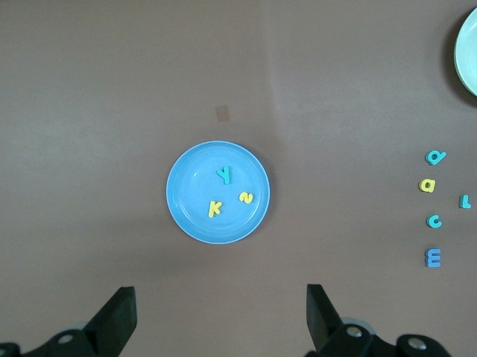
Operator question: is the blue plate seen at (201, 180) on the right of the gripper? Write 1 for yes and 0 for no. 0
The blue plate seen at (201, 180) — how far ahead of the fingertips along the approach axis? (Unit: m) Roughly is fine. I'd say 0.41 metres.
